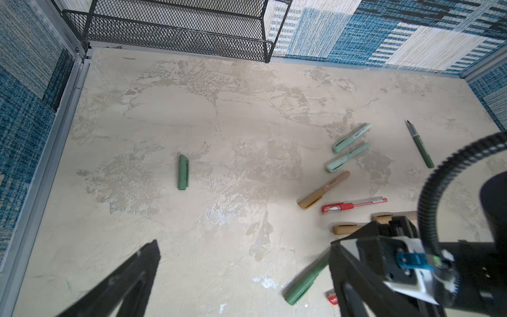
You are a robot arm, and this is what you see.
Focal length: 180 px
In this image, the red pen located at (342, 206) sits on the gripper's right.
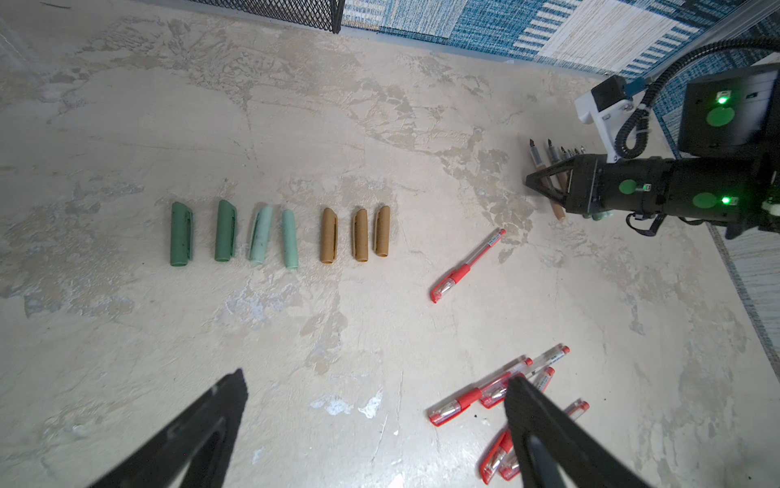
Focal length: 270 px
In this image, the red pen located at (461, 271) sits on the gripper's right.
